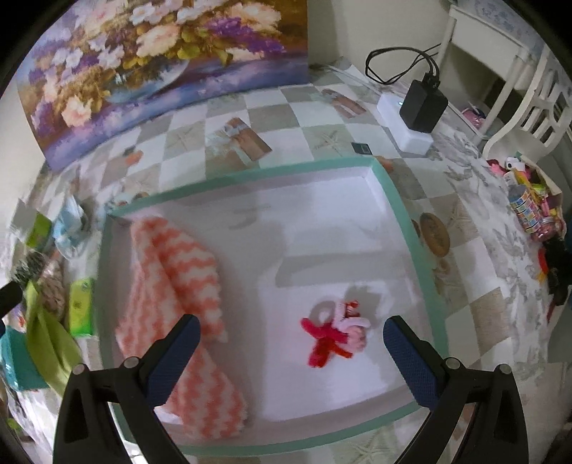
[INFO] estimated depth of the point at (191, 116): 275 millimeters.
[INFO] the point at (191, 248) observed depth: 173 millimeters.
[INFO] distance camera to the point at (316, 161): 200 millimeters.
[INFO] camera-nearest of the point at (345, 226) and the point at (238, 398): The point at (238, 398).
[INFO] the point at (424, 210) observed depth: 218 millimeters.
